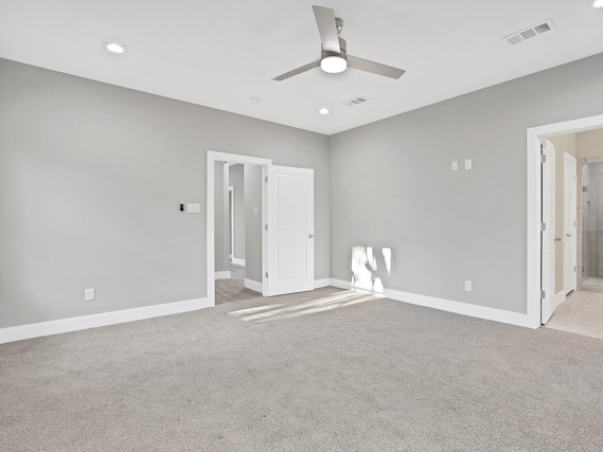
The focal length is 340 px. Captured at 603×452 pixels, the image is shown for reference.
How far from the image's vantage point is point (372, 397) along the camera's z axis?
7.39 feet

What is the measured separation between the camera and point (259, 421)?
2.00 meters

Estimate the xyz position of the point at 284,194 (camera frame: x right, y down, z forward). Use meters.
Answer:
(-0.27, -0.52, 5.58)

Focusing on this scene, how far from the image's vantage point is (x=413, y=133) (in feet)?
15.9

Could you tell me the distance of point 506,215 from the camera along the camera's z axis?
390 centimetres

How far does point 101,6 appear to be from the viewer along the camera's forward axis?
8.31 feet

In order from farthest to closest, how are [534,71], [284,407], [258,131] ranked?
[258,131], [534,71], [284,407]

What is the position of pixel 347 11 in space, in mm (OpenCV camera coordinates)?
(341, -1604, 2539)

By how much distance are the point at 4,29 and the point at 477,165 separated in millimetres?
4856

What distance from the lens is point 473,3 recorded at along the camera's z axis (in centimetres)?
245

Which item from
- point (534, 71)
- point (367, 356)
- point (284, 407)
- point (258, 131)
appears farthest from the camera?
point (258, 131)

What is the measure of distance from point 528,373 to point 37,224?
4687 mm

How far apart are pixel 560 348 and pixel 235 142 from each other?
14.8ft

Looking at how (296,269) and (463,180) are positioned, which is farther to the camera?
(296,269)

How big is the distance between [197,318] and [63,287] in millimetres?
1452

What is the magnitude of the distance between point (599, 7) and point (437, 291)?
3276mm

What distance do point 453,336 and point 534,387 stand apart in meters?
1.10

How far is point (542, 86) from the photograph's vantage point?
3.57 m

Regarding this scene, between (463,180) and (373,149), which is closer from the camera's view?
(463,180)

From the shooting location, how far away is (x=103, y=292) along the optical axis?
3.91 m

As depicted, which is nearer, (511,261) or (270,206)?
(511,261)

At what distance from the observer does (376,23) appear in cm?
271

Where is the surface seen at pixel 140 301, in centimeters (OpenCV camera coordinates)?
(-195, 91, 416)
